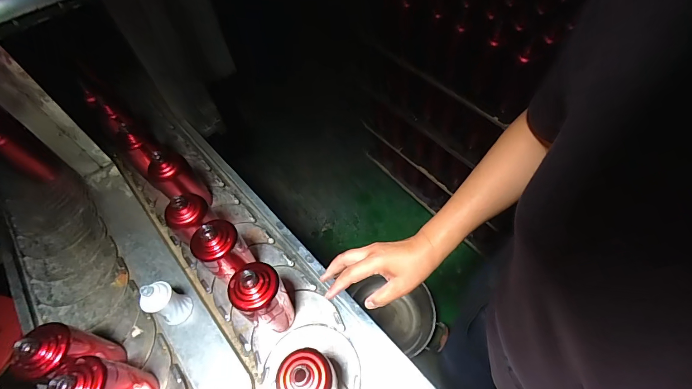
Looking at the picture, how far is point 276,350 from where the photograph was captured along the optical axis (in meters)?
0.64

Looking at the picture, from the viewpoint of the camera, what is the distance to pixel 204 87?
138.9 cm

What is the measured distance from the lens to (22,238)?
855 mm

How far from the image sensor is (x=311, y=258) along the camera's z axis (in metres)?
0.74

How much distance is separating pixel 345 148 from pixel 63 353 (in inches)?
56.24

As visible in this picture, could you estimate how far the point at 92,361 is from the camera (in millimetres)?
501

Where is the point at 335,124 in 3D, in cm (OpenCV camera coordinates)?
(-5.3, -35.3, 166.8)

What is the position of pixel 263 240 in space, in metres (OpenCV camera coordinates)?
(-0.193, 0.109, 0.780)

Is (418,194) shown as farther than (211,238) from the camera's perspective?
Yes

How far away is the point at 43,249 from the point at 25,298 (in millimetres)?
131

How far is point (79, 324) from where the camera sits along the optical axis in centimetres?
70.8

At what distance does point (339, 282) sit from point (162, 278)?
51.3 cm

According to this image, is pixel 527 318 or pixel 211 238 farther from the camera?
pixel 211 238

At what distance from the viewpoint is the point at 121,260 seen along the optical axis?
0.79 m

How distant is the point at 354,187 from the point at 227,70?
79.8cm

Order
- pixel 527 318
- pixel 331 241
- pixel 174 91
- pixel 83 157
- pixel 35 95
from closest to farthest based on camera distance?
1. pixel 527 318
2. pixel 35 95
3. pixel 83 157
4. pixel 174 91
5. pixel 331 241

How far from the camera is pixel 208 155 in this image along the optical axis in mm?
954

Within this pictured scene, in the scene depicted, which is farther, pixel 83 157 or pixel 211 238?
pixel 83 157

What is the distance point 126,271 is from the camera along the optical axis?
2.532ft

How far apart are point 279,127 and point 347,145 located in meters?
0.36

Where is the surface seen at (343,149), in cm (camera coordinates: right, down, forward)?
(-1.3, -24.2, 179.1)

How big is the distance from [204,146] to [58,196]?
0.42 meters

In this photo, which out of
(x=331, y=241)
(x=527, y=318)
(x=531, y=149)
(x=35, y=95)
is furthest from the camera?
(x=331, y=241)
